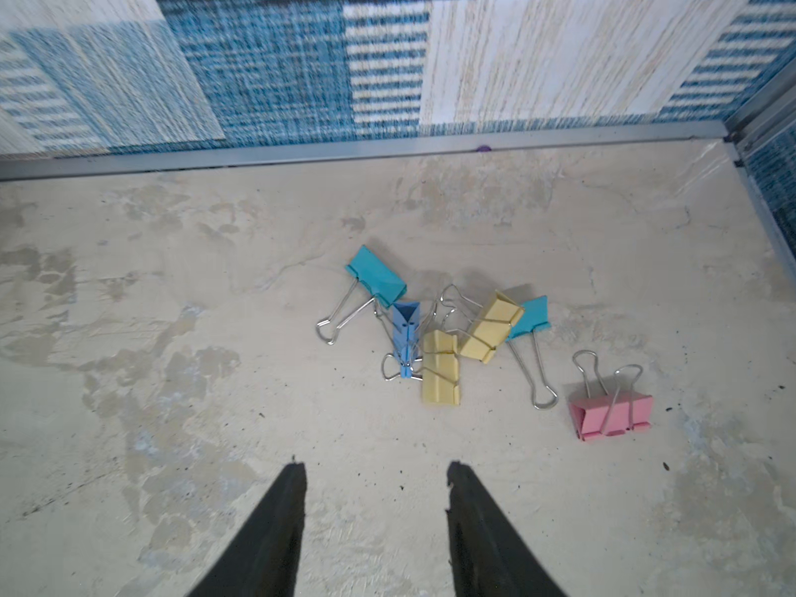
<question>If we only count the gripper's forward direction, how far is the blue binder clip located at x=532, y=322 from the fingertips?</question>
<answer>17.4 cm</answer>
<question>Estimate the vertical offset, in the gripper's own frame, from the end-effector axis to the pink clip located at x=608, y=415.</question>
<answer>down 9.1 cm</answer>
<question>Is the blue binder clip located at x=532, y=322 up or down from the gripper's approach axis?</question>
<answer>down</answer>
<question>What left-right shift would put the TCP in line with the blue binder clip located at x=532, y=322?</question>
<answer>right 12.5 cm</answer>
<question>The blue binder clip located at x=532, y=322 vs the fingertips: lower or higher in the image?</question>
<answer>higher</answer>
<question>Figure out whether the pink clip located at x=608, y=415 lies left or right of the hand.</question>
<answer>right</answer>
